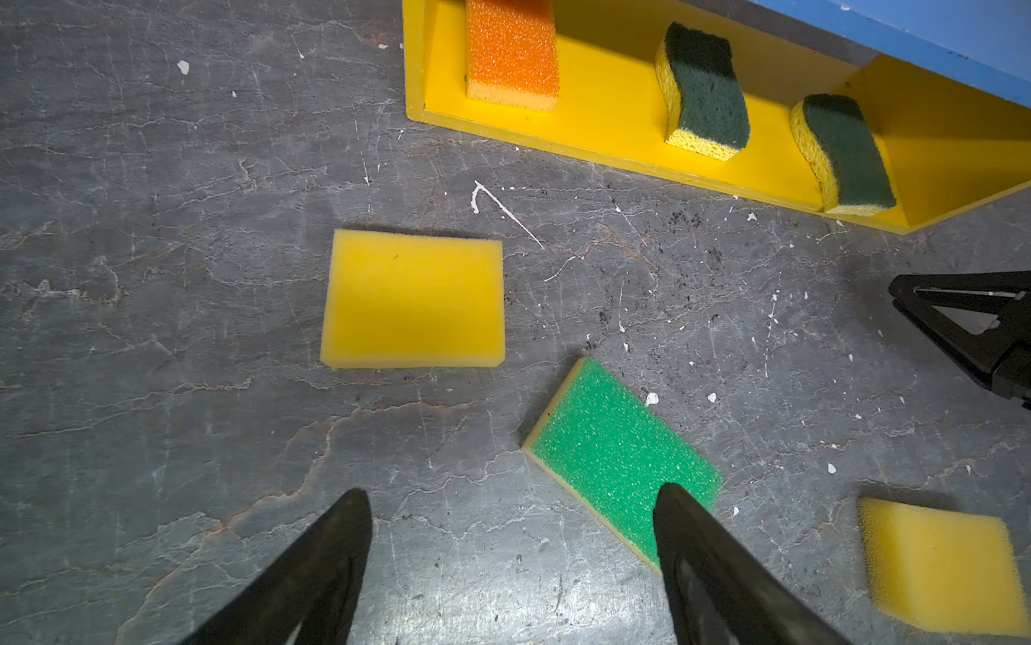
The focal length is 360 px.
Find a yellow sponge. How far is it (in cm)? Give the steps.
Location: (416, 296)
Edge pixels: (327, 298), (503, 301)
Size in the image = √((503 - 327)² + (301 - 298)²) = 176 px
Real size ≈ 9.7 cm
Depth = focal length × real size / size in the image = 360 × 9.7 / 176 = 19.8 cm
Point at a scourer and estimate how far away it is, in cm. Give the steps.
Location: (832, 133)
Edge pixels: (816, 94), (866, 215)
Size in the image = √((866 - 816)² + (215 - 94)²) = 131 px
Real size ≈ 12.0 cm
Depth = focal length × real size / size in the image = 360 × 12.0 / 131 = 33.0 cm
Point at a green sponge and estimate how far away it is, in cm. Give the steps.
Location: (599, 439)
Edge pixels: (583, 504), (659, 420)
Size in the image = √((659 - 583)² + (504 - 420)²) = 113 px
Real size ≈ 7.0 cm
Depth = focal length × real size / size in the image = 360 × 7.0 / 113 = 22.3 cm
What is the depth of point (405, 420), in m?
0.21
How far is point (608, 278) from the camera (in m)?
0.28
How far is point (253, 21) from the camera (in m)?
0.26
